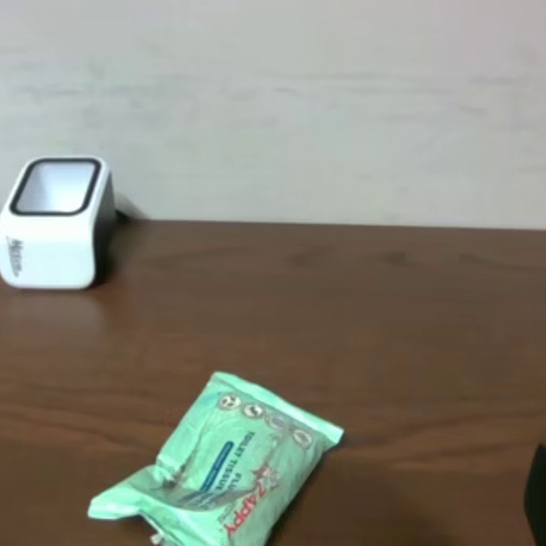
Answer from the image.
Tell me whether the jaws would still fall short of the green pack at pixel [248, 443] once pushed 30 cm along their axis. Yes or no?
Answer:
No
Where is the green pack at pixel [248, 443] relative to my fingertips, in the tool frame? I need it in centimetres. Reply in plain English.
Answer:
Move 0.5 cm to the right, 11.4 cm down and 15.9 cm forward.
